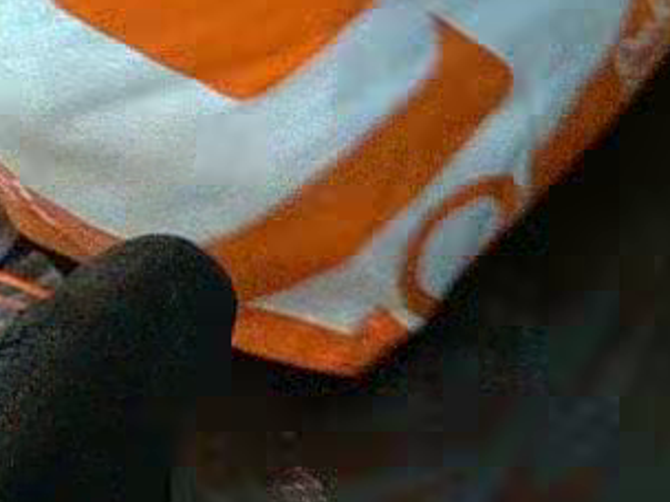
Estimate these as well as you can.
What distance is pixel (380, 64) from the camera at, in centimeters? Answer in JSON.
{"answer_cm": 24.1}
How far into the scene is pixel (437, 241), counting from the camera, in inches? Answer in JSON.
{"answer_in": 11.8}
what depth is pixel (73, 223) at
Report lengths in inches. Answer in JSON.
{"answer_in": 11.2}
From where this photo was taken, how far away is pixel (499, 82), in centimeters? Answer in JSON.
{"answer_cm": 27.2}
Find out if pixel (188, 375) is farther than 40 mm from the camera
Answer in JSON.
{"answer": true}
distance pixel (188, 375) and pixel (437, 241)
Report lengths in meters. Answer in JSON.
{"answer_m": 0.215}
